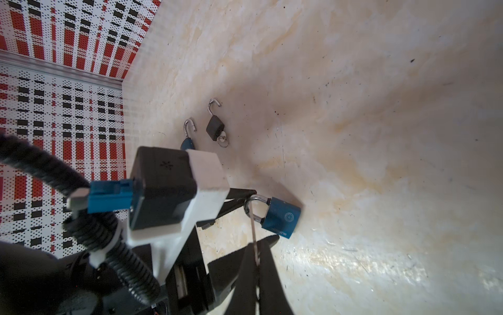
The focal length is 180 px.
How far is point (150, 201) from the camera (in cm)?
7.7
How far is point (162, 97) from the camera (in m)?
0.469
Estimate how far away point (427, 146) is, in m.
0.133
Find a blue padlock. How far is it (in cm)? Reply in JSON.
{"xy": [280, 220], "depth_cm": 19.6}
